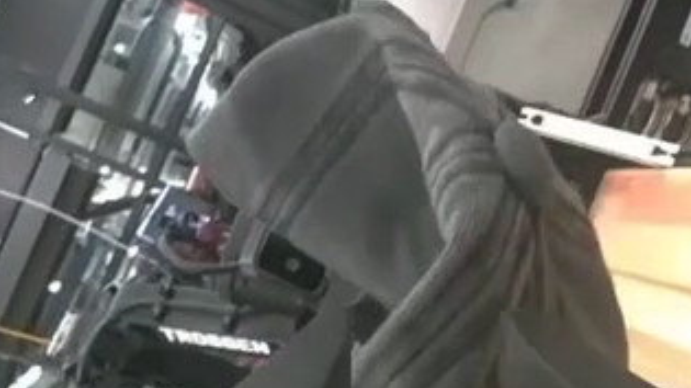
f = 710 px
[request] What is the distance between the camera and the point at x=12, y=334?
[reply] Depth: 14.8 ft.
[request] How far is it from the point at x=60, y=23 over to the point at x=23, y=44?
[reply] Somewhere around 0.9 ft.
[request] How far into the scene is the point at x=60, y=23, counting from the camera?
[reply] About 15.4 ft from the camera.
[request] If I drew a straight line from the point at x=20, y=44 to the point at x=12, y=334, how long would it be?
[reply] That's roughly 6.1 ft.
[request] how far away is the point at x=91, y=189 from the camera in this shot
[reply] Close to 15.4 ft.
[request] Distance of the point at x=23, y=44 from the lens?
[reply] 15.3 ft or so.
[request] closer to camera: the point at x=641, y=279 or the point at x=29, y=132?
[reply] The point at x=641, y=279 is closer.
